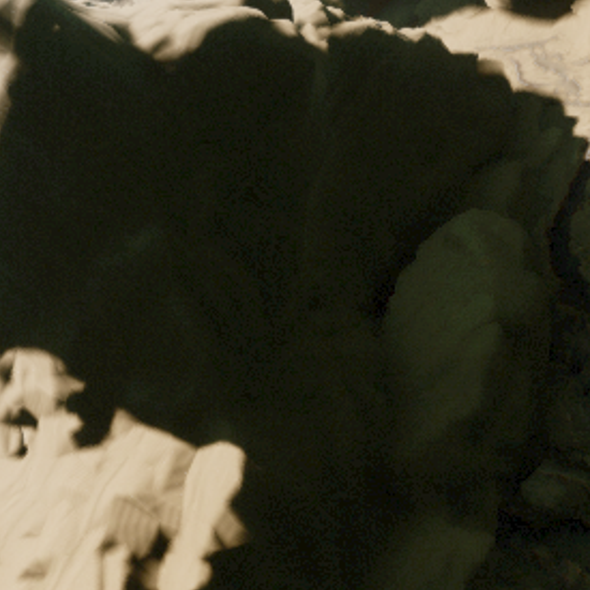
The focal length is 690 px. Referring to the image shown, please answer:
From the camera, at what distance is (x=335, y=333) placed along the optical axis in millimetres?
14655

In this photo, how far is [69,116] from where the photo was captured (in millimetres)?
11043

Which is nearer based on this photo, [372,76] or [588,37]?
[372,76]

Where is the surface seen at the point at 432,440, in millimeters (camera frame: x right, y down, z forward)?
(2622, 2800, 12554)

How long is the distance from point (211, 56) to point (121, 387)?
17.9 ft

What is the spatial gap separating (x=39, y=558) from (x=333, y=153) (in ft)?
36.6

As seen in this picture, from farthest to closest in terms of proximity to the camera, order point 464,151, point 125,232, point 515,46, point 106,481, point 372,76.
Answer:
point 515,46 > point 464,151 > point 372,76 > point 125,232 > point 106,481

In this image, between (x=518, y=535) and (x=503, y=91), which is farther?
(x=503, y=91)

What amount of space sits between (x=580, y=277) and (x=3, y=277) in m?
11.7

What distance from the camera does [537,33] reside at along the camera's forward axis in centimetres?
2560

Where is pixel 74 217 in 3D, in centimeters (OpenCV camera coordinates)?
(-344, -108, 1167)

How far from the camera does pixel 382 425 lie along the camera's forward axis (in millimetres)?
12916

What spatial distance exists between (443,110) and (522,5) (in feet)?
32.2

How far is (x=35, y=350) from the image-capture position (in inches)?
483

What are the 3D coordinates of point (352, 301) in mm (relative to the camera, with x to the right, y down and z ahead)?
(1499, 289, 17346)

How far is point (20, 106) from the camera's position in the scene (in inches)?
430

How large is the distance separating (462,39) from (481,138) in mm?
11190

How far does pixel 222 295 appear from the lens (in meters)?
12.5

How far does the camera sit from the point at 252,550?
32.2ft

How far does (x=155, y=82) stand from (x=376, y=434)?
7.01 metres

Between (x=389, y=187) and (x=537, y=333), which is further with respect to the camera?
(x=389, y=187)

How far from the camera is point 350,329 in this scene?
48.4 feet

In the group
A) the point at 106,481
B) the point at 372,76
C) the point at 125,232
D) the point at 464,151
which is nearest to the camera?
the point at 106,481
